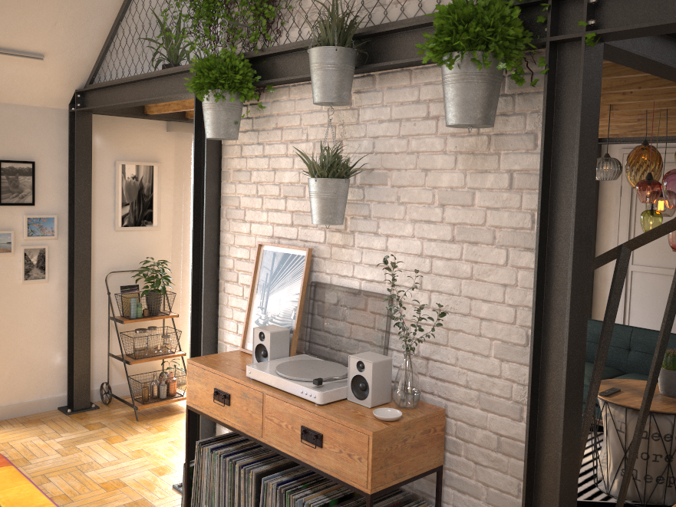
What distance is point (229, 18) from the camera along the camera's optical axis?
3603mm

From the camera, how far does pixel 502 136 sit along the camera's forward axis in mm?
2545

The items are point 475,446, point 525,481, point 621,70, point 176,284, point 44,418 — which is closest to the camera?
point 525,481

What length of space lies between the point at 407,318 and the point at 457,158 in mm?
717

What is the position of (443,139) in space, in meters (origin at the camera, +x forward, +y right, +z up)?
(2.74, 0.43, 0.46)

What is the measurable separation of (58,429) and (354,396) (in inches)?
122

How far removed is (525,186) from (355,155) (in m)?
0.88

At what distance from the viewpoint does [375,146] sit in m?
3.01

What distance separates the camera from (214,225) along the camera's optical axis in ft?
12.8

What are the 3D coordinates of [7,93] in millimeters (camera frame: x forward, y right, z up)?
(4818, -2394, 1160)

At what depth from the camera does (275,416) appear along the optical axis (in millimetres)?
2873

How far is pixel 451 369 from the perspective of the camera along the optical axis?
2770mm

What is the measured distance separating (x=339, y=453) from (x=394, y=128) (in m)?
1.36

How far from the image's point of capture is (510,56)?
7.65 feet

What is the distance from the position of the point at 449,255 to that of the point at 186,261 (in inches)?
148

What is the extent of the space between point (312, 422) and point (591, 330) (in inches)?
150

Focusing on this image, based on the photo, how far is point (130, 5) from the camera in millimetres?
4631

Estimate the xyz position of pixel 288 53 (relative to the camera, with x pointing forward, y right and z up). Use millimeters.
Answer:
(3340, -248, 995)

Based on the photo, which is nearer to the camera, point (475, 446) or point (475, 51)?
point (475, 51)

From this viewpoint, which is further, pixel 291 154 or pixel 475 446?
pixel 291 154

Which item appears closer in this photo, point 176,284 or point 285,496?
point 285,496

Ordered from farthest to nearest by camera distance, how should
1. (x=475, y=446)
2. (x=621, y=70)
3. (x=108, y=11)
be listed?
1. (x=108, y=11)
2. (x=621, y=70)
3. (x=475, y=446)

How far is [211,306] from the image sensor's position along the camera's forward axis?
3.94 metres
